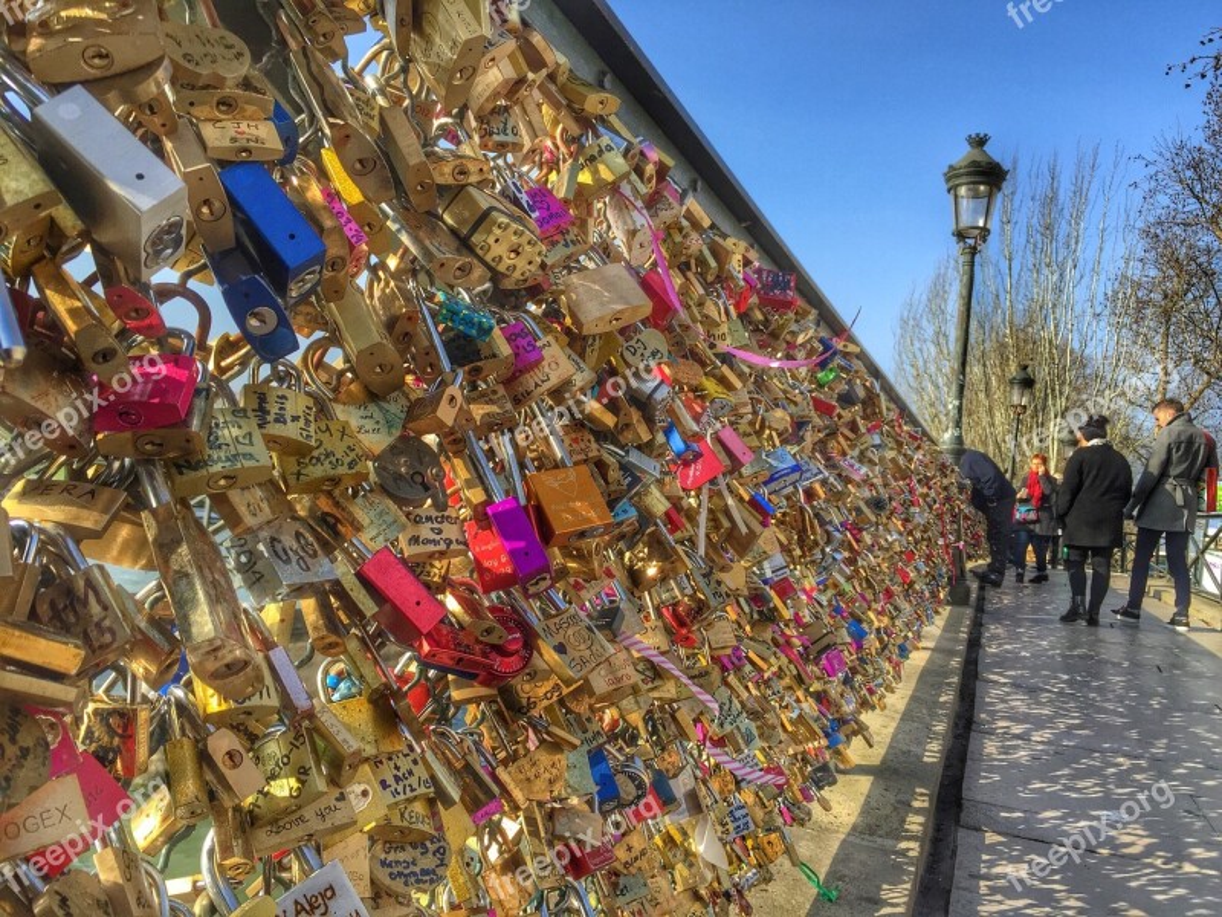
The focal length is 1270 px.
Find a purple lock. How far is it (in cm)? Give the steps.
Position in the image: (521, 544)
Endpoints: (500, 502), (543, 590)
Size in pixels = √((543 − 500)² + (590 − 502)²) = 98 px
Real size ≈ 3.9 cm
Distance from the camera = focal length × real size ÷ size in pixels = 1270 × 3.9 ÷ 98 = 50.5 cm
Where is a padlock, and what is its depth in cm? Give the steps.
Position in the image: (197, 592)
Endpoints: (145, 463), (240, 699)
Size in pixels = √((240 − 145)² + (699 − 463)²) = 254 px
Real size ≈ 7.4 cm
Distance from the camera = focal length × real size ÷ size in pixels = 1270 × 7.4 ÷ 254 = 37.0 cm
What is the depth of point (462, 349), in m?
0.51
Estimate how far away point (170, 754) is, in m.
0.40
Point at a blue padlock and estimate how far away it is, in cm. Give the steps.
Position in the image: (274, 231)
Endpoints: (234, 164), (310, 292)
Size in pixels = √((310 − 234)² + (292 − 164)²) = 149 px
Real size ≈ 4.7 cm
Distance from the camera = focal length × real size ÷ size in pixels = 1270 × 4.7 ÷ 149 = 40.1 cm
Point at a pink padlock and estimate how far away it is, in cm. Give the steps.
Position in the image: (151, 390)
Endpoints: (98, 431), (194, 358)
Size in pixels = √((194 − 98)² + (431 − 358)²) = 121 px
Real size ≈ 3.5 cm
Distance from the camera = focal length × real size ÷ size in pixels = 1270 × 3.5 ÷ 121 = 36.7 cm
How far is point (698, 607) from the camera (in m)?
0.74
